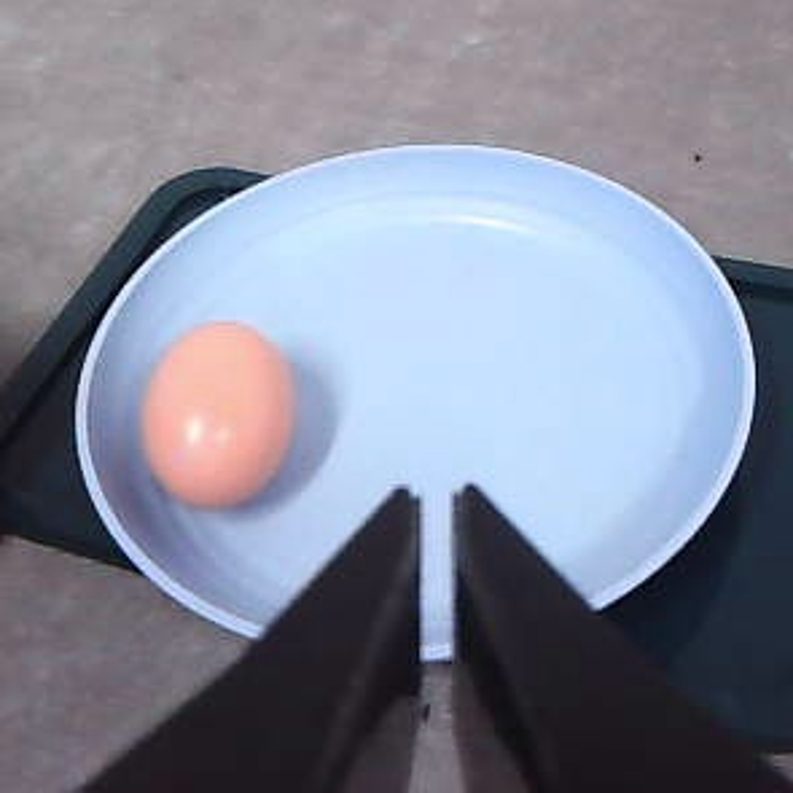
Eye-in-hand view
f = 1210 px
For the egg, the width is 1.7 in.
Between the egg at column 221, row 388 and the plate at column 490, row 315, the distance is 3.9 in.
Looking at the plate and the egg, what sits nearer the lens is the egg.
